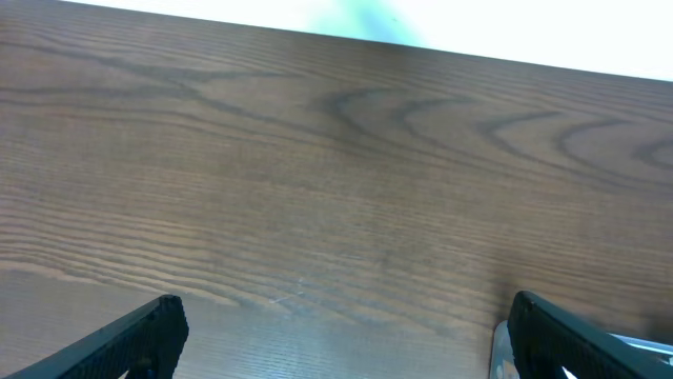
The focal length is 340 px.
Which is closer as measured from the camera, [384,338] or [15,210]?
[384,338]

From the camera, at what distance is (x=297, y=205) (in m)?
0.408

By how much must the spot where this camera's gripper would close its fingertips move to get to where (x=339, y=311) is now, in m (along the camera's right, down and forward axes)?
(0.001, 0.102, 0.287)

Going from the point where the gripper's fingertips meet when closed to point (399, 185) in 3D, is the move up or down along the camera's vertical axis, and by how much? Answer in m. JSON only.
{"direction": "up", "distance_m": 0.038}

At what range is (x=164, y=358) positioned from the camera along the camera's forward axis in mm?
86

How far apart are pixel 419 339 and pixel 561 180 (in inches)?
10.19

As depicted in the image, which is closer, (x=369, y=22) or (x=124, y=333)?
(x=124, y=333)

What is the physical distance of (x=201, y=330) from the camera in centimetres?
37.7

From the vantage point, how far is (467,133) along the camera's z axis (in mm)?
429

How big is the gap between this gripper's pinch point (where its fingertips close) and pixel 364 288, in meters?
0.304

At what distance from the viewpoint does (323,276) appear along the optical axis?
39.1 centimetres

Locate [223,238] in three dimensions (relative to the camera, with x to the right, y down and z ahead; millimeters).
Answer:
(-135, 57, 399)

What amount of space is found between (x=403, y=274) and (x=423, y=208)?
3.16 inches

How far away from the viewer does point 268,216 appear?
0.405m

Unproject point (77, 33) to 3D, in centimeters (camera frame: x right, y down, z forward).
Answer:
(-35.4, -21.2, 45.7)

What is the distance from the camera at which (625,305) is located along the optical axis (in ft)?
1.265

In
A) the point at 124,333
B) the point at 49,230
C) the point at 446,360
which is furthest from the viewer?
the point at 49,230

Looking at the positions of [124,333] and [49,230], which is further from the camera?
[49,230]

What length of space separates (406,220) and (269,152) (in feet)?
0.609

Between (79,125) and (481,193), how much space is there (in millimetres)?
509

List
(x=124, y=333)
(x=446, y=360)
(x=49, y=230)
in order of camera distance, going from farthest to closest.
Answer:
(x=49, y=230) > (x=446, y=360) > (x=124, y=333)

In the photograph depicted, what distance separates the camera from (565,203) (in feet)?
1.348

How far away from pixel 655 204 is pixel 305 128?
438 mm

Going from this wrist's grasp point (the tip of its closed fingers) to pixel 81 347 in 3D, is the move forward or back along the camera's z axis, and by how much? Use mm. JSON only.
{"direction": "back", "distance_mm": 31}

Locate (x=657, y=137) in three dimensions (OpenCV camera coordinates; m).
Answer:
(0.405, -0.066, 0.430)

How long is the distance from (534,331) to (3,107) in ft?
1.995

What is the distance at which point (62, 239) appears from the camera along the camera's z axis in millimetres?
397
